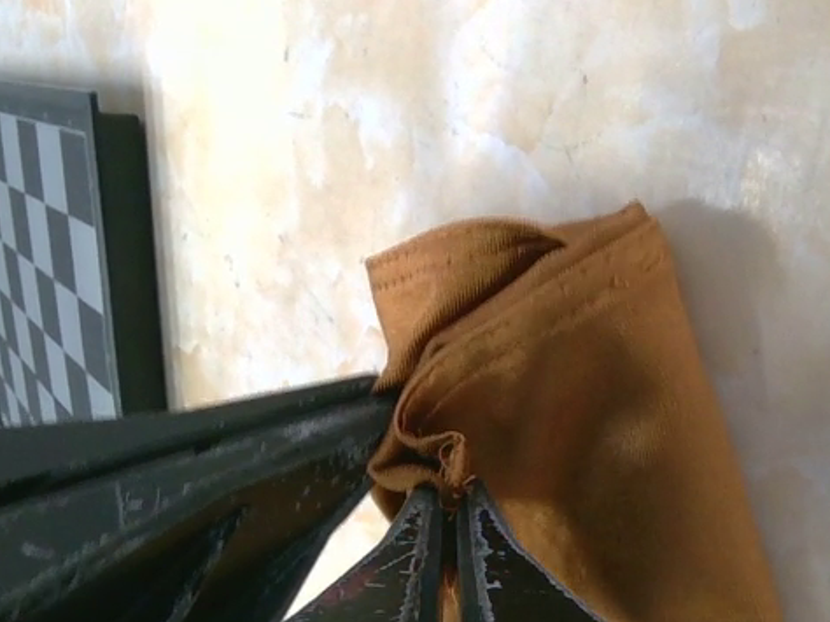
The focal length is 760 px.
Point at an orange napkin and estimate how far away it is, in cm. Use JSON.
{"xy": [543, 363], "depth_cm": 13.6}
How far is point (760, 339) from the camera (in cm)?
11.8
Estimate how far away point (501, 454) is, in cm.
14.4
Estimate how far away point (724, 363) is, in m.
0.12
